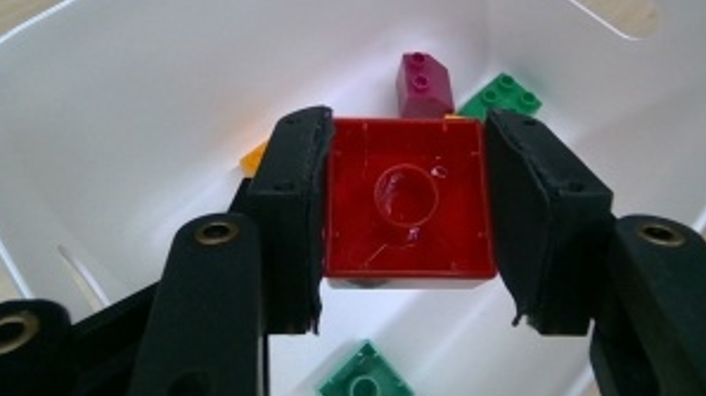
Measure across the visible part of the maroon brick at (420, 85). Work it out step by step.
True size ≈ 3.1 cm
Endpoints: (396, 85), (448, 85)
Apparent size = 448 - 396 = 52 px
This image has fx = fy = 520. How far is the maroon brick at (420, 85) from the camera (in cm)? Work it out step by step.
Distance = focal length · true size / apparent size = 520 · 3.1 / 52 = 31.0 cm
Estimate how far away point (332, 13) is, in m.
0.278
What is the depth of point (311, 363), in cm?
24.6
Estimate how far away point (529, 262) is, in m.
0.078
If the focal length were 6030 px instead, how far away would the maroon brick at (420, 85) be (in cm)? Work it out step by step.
Distance = focal length · true size / apparent size = 6030 · 3.1 / 52 = 359.5 cm
